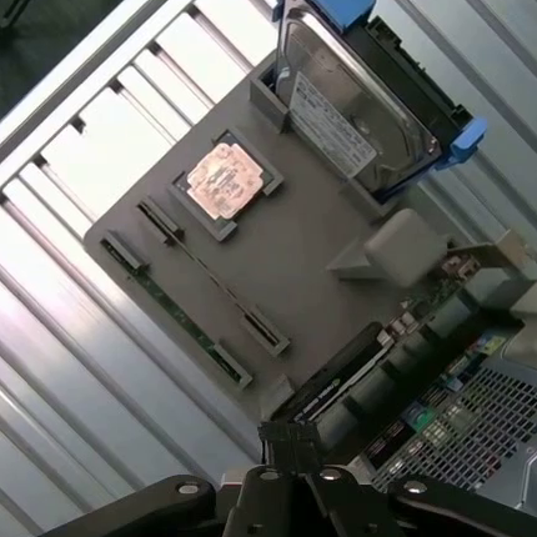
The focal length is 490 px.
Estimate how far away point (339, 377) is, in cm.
29.1
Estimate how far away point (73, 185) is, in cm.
36.5
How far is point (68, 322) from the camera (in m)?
0.367
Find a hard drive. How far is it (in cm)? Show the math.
Pixel: (362, 103)
Edge pixels: (283, 8), (428, 168)
Apparent size = sqrt((428 - 283)**2 + (168 - 8)**2) = 216 px
Actual size ~ 10.3 cm
Distance from the camera = focal length * actual size / apparent size = 490 * 10.3 / 216 = 23.4 cm
